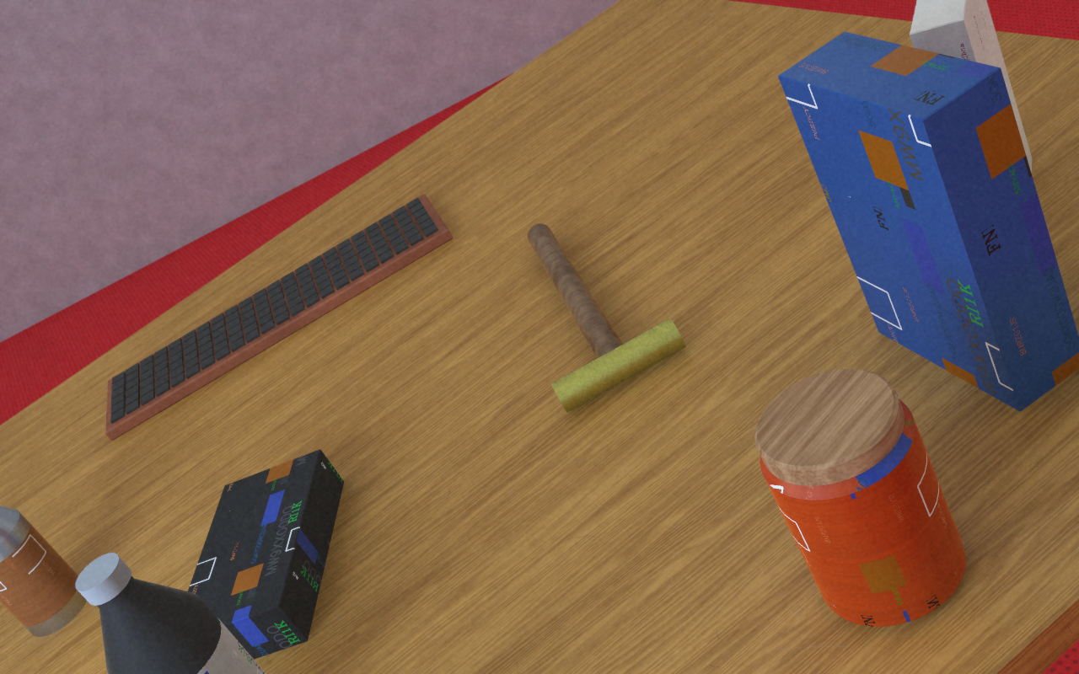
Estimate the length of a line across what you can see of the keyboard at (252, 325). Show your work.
Actual size ≈ 43.0 cm
Opposite edges: (106, 413), (438, 215)
Apparent size = √((438 - 106)² + (413 - 215)²) = 387 px
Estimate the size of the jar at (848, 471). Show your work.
Actual size ≈ 14.6 cm
Opposite edges: (810, 376), (908, 620)
Apparent size = √((908 - 810)² + (620 - 376)²) = 263 px
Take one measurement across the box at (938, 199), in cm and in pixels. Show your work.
Actual size ≈ 25.1 cm
Opposite edges: (876, 39), (1022, 410)
Apparent size = √((1022 - 876)² + (410 - 39)²) = 399 px
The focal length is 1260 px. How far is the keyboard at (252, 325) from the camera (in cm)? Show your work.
Distance = focal length × actual size / apparent size = 1260 × 43.0 / 387 = 140.0 cm
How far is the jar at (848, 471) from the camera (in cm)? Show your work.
Distance = focal length × actual size / apparent size = 1260 × 14.6 / 263 = 69.9 cm
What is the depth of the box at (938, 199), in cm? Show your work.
Distance = focal length × actual size / apparent size = 1260 × 25.1 / 399 = 79.3 cm
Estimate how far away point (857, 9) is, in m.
3.590
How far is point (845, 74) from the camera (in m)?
0.771
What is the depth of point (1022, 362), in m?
0.780
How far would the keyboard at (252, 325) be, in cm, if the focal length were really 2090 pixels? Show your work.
Distance = focal length × actual size / apparent size = 2090 × 43.0 / 387 = 232.2 cm
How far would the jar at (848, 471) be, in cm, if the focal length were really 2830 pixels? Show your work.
Distance = focal length × actual size / apparent size = 2830 × 14.6 / 263 = 157.1 cm
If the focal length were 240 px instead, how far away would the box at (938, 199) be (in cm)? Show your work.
Distance = focal length × actual size / apparent size = 240 × 25.1 / 399 = 15.1 cm
